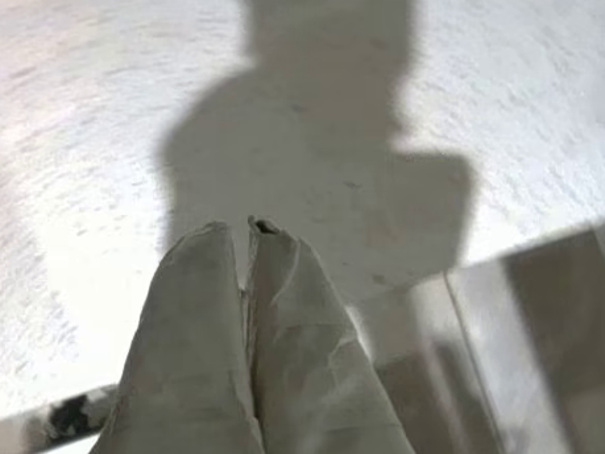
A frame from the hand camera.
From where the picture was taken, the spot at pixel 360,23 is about 37.4 centimeters away.
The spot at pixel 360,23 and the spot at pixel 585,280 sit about 14.2 centimeters from each other.
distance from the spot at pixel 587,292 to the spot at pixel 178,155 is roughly 18.1 centimeters
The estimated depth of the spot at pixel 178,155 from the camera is 37.7 centimeters.
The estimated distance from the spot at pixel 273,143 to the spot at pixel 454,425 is 14.6 centimeters.
